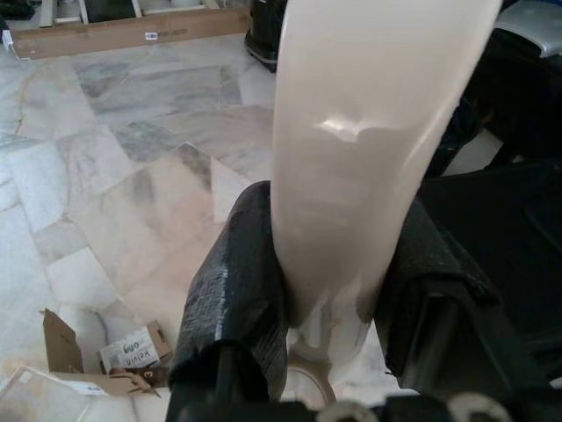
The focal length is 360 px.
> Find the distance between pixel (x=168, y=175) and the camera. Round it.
roughly 105 cm
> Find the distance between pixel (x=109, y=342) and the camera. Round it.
roughly 75 cm
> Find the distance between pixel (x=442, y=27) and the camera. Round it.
roughly 7 cm
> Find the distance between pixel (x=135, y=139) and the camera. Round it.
roughly 114 cm
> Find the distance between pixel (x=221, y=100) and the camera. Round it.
roughly 128 cm
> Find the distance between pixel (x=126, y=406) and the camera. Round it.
roughly 68 cm
